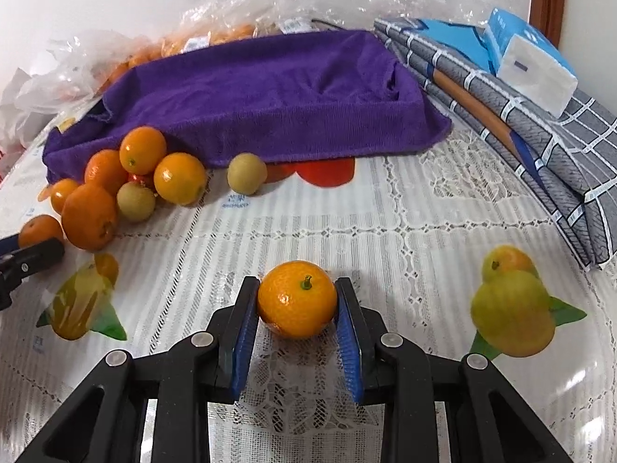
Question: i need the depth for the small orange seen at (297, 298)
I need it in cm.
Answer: 9.9 centimeters.

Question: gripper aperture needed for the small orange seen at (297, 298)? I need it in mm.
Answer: 29 millimeters.

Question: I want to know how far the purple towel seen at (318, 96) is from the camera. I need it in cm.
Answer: 23.6 centimeters.

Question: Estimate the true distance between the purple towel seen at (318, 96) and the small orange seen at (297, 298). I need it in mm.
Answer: 191 millimeters.

